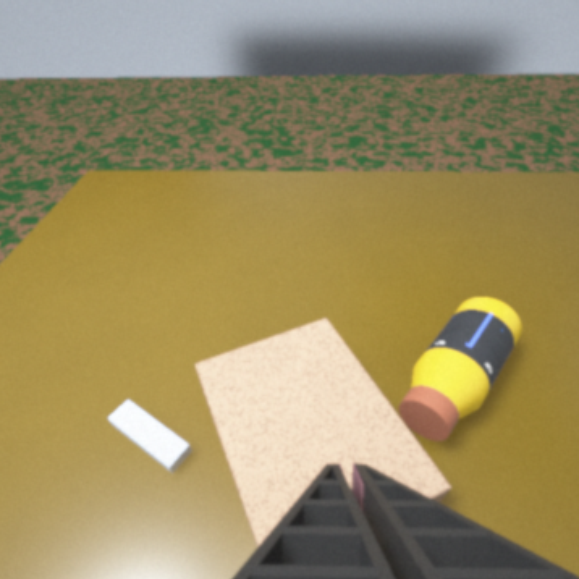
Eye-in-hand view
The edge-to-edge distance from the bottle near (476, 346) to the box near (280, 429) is 0.007 m.
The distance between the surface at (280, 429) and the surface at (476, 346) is 0.126 m.
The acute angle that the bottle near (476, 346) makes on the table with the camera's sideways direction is 50°.
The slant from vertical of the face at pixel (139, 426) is 90°.
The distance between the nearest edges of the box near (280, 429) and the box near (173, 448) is 0.018 m.
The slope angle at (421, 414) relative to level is 90°.
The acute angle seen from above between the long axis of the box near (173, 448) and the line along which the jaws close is 34°.
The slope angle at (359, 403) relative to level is 0°.
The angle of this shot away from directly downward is 48°.
